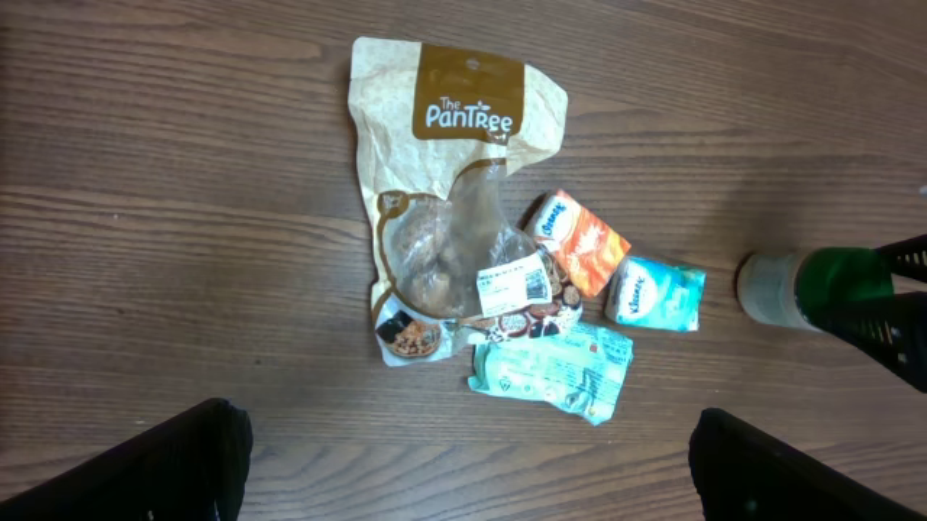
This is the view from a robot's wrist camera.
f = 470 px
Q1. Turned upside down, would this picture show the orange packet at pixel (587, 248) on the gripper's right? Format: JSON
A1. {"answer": "no"}

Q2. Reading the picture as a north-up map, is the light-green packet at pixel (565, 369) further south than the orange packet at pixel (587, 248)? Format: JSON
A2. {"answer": "yes"}

